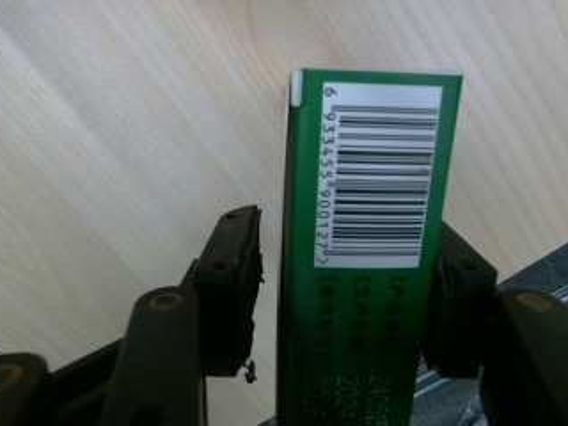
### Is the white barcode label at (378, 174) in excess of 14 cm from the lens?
nope

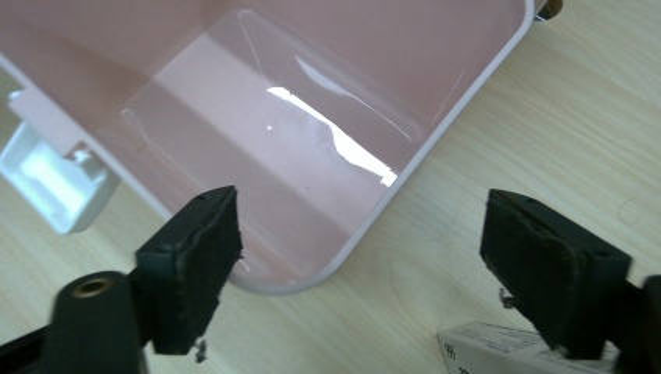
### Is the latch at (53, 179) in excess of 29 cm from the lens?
nope

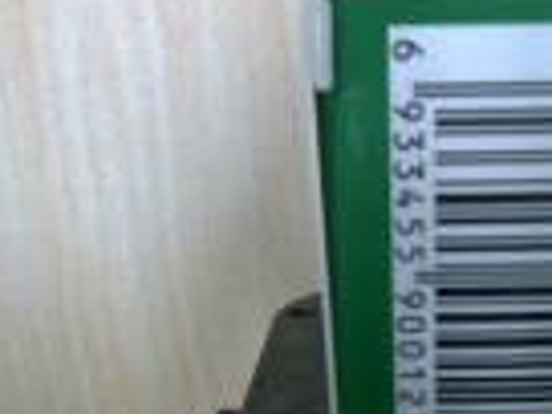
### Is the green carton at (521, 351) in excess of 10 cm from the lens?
nope

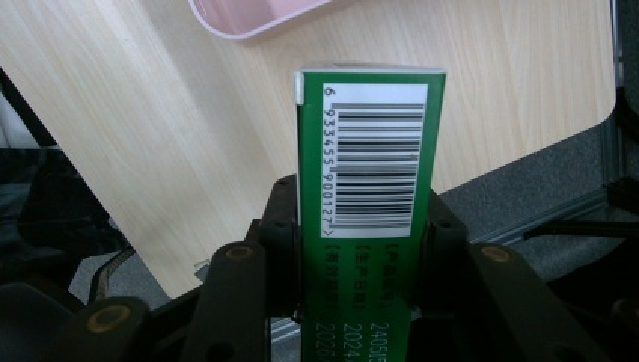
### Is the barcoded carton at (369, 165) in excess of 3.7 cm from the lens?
yep

